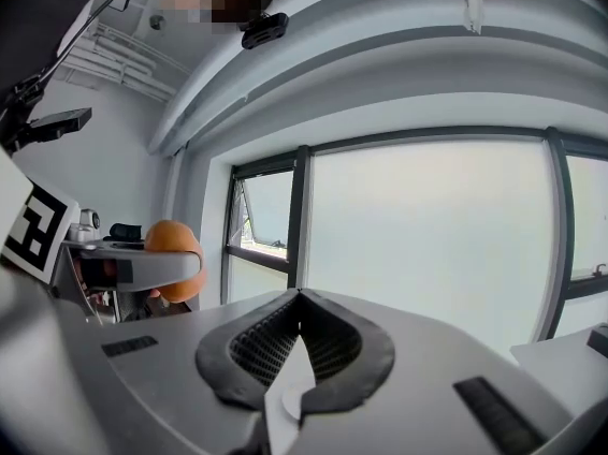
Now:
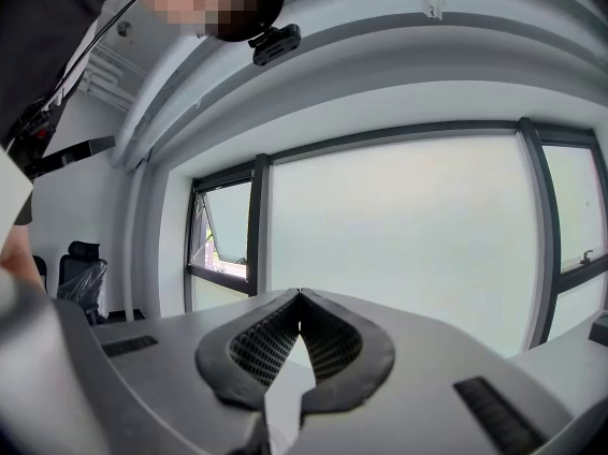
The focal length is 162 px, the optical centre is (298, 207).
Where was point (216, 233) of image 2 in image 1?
[253, 217]
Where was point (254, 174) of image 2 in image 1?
[296, 163]
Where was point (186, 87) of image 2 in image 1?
[234, 83]
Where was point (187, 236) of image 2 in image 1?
[226, 219]
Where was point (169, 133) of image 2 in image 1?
[209, 123]
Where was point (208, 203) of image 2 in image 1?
[247, 189]
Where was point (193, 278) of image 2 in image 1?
[231, 258]
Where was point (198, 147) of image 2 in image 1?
[241, 138]
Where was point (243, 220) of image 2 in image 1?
[281, 206]
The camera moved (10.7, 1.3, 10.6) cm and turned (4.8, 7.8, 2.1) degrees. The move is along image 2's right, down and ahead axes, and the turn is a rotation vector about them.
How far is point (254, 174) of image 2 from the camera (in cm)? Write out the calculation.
In image 1: (296, 163)
Lens distortion: small
Corrected for the turn = (296, 163) rotated by (-4.8, -7.8, -2.1) degrees = (273, 177)
Disparity in x = 273 - 254 = 19 px
Pixels from centre = 273 - 298 = -25 px
Depth = (focal length × move right - pixels from centre × move ahead) / disparity = (162 × 10.7 - (-25) × 10.6) / 19 = (1733.4 - (-265)) / 19 = 1998.4 / 19 = 105.2 cm
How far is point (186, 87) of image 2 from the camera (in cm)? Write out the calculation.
In image 1: (234, 83)
Lens distortion: too large to triangulate
Depth ≈ 64.3 cm
